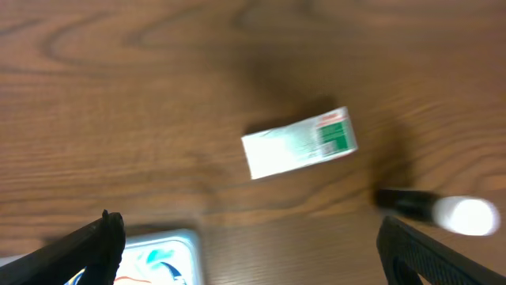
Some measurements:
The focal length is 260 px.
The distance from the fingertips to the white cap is 20.1 centimetres.
